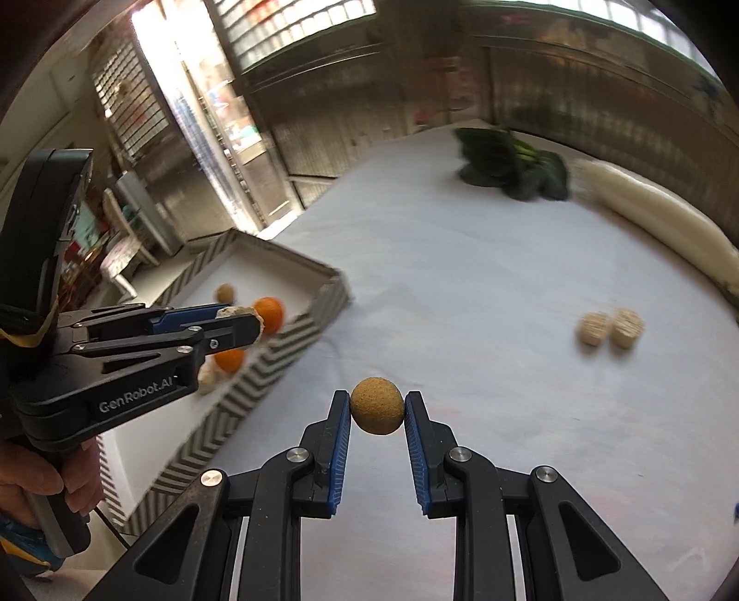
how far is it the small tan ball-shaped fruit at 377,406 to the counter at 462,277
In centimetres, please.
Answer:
Straight line: 17.4 centimetres.
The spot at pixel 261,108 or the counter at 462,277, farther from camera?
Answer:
I'd go with the spot at pixel 261,108.
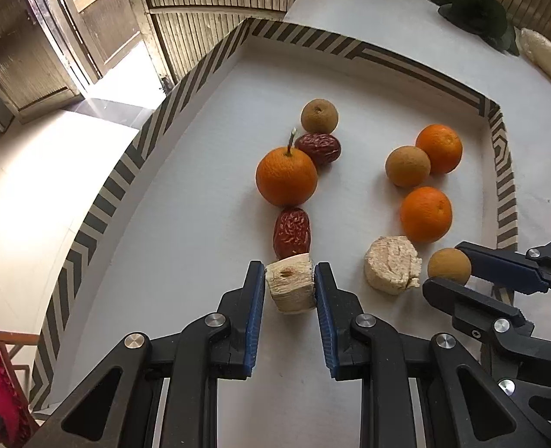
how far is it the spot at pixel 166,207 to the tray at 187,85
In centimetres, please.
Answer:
Straight line: 8.0 centimetres.
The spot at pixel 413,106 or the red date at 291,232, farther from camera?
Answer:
I'd go with the spot at pixel 413,106.
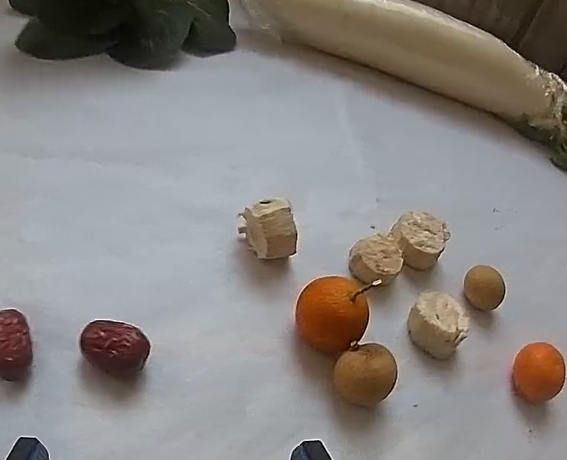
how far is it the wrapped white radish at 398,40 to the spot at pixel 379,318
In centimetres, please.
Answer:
Straight line: 24.2 centimetres.
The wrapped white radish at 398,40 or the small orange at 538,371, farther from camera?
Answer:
I'd go with the wrapped white radish.
